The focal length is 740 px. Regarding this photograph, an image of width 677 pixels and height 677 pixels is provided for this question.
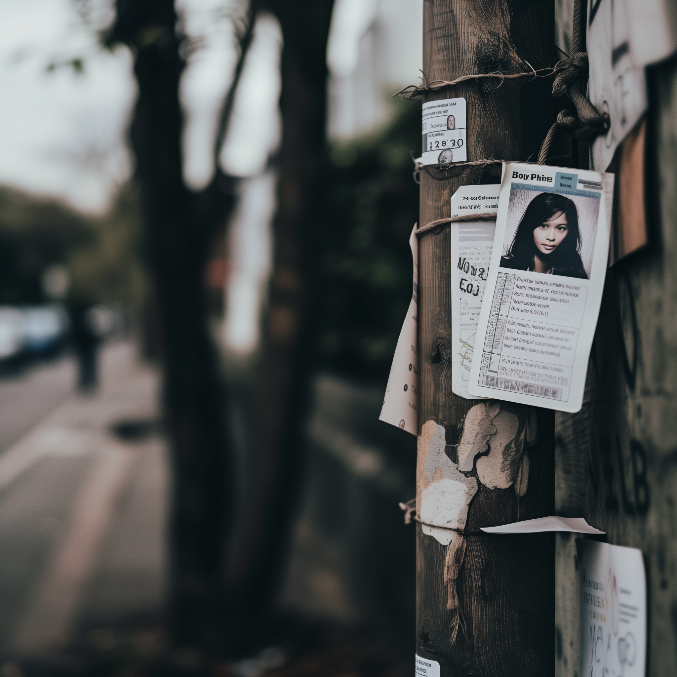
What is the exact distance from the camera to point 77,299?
19797 mm

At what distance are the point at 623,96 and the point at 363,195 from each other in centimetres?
605

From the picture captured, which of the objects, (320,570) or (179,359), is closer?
(179,359)

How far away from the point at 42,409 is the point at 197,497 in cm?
1386

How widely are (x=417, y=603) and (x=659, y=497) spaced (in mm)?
485

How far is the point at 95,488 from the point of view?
9422mm

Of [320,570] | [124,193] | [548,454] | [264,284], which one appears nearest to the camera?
[548,454]

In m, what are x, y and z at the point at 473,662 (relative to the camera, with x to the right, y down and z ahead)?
(0.23, 0.55, 1.26)

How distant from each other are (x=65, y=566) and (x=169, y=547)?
2.10 meters

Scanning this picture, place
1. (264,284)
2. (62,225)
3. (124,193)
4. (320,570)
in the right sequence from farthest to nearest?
(62,225), (124,193), (264,284), (320,570)

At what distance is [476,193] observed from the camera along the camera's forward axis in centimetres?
128

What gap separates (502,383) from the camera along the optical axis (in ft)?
4.04

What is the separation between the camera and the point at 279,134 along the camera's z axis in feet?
15.7

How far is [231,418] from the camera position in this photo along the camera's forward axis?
1212 cm

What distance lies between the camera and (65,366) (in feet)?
106

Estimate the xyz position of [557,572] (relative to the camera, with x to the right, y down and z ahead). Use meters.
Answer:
(0.42, 0.45, 1.44)

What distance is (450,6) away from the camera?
4.39 ft

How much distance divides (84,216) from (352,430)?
181 feet

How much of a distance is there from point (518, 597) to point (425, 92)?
91 centimetres

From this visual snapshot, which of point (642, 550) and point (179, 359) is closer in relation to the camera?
point (642, 550)

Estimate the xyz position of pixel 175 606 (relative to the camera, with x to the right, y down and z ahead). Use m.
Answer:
(-1.05, 1.73, 4.79)

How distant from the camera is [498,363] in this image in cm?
123

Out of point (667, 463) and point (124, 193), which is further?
point (124, 193)
